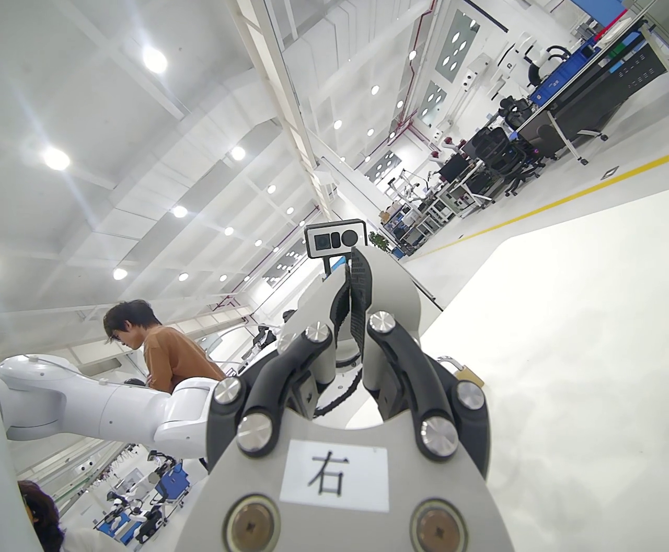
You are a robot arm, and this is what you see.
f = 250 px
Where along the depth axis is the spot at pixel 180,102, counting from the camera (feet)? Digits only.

8.7

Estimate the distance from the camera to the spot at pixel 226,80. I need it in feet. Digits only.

9.3

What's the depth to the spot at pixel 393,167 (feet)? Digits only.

21.7

